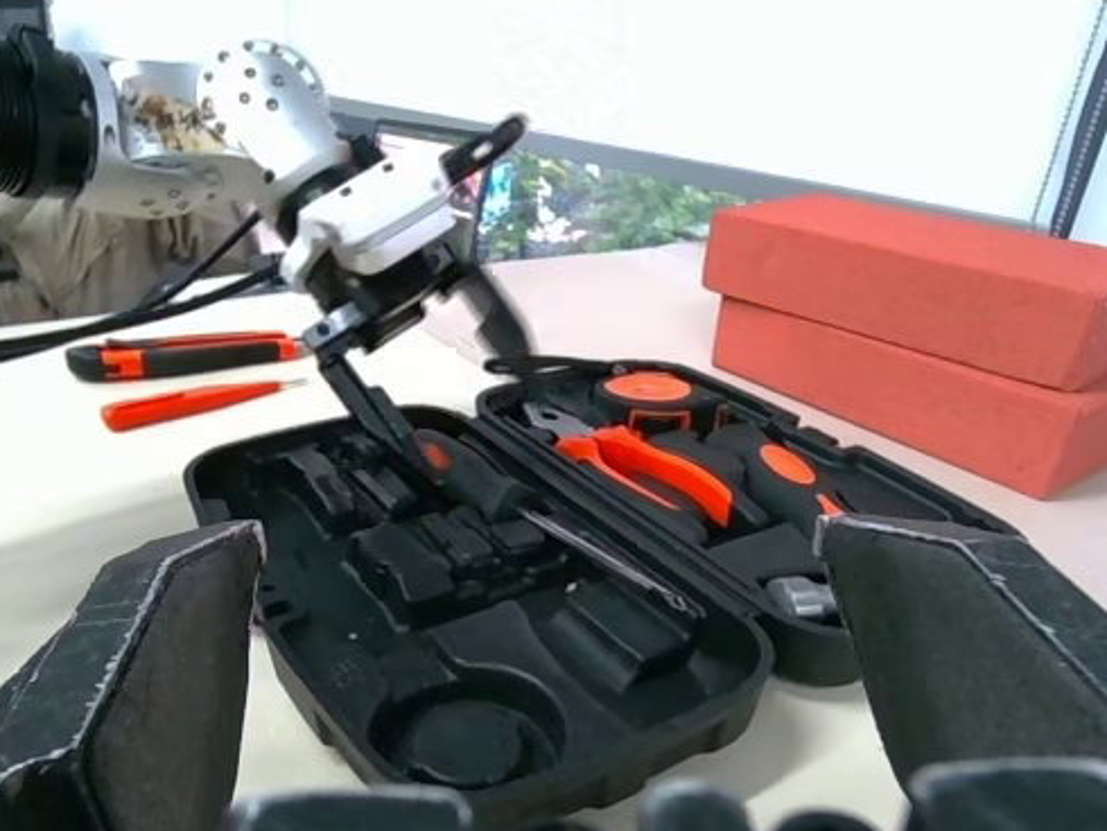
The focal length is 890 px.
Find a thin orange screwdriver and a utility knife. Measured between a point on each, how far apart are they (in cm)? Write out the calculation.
Thin orange screwdriver: pixel (199, 398), depth: about 51.2 cm
Utility knife: pixel (186, 353), depth: about 54.6 cm
Gap in the image plane: about 3.8 cm
Depth gap = 54.6 - 51.2 = 3.4 cm
Distance = sqrt(gap in the image plane^2 + depth gap^2) = sqrt(3.8^2 + 3.4^2) = 5.1 cm
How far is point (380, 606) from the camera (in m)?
0.333
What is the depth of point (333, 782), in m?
0.278
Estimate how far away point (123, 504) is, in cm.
42.2
